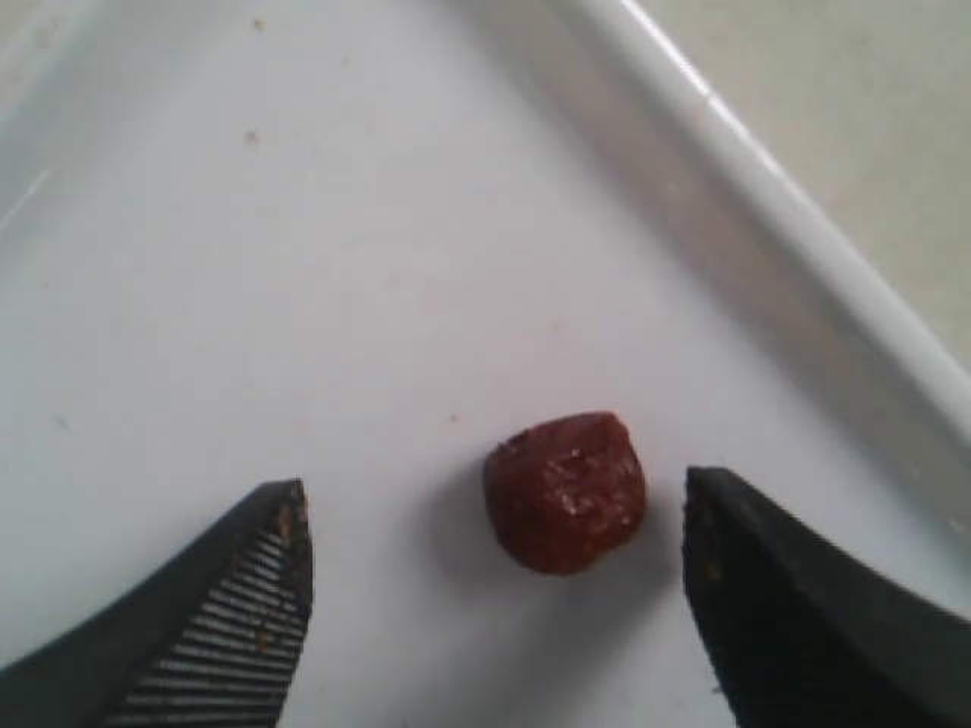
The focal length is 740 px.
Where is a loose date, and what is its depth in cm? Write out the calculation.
Position in the image: (565, 492)
Edges: (491, 524), (641, 466)
Size in pixels = √((641 - 491)² + (524 - 466)²) = 161 px
Physical size ≈ 2.6 cm
Distance = focal length × physical size / size in pixels = 740 × 2.6 / 161 = 12.0 cm
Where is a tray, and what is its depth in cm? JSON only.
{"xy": [729, 152], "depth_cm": 11.6}
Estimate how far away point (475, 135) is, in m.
0.121
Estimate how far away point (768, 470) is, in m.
0.131
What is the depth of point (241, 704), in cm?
9.2
